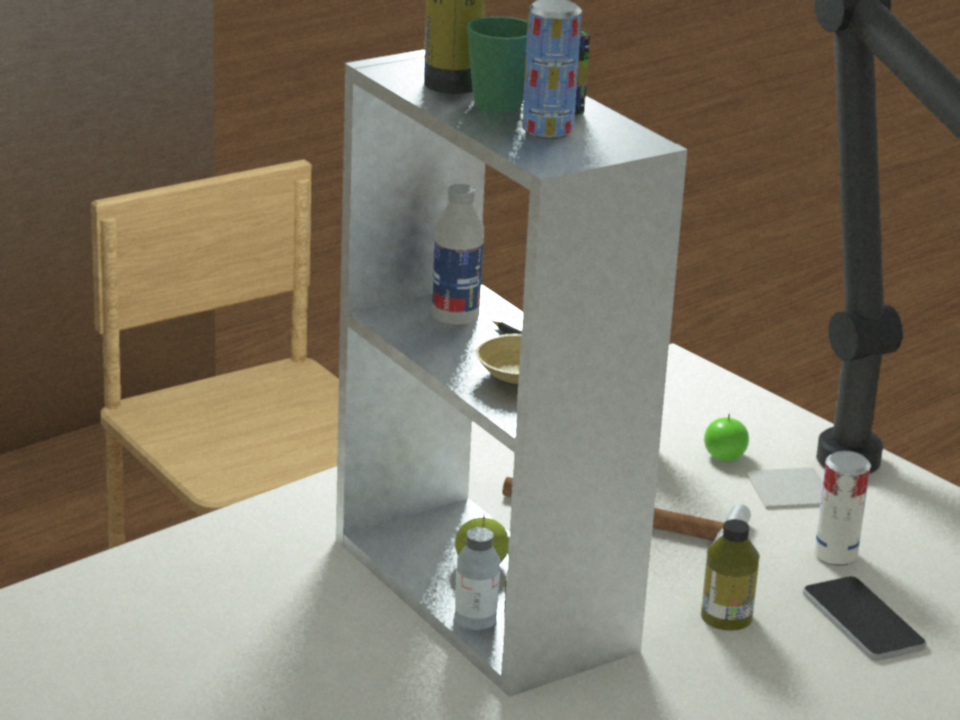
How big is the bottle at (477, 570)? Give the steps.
True span ≈ 11.8 cm
Endpoints: (474, 629), (480, 528)
Apparent span = √((480 - 474)² + (629 - 528)²) = 101 px
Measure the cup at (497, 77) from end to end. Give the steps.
True span ≈ 10.6 cm
Endpoints: (497, 16), (497, 112)
Apparent span = 112 - 16 = 96 px
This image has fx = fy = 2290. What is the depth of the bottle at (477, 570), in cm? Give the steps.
Depth = focal length × true span / apparent span = 2290 × 11.8 / 101 = 267.5 cm
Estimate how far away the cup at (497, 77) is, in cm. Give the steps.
Depth = focal length × true span / apparent span = 2290 × 10.6 / 96 = 252.9 cm
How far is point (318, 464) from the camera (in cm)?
390.4
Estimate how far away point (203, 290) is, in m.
4.071
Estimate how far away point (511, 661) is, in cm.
248.4
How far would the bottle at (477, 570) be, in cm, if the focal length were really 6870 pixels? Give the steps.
Depth = focal length × true span / apparent span = 6870 × 11.8 / 101 = 802.6 cm
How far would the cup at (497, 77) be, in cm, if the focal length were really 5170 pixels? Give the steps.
Depth = focal length × true span / apparent span = 5170 × 10.6 / 96 = 570.9 cm
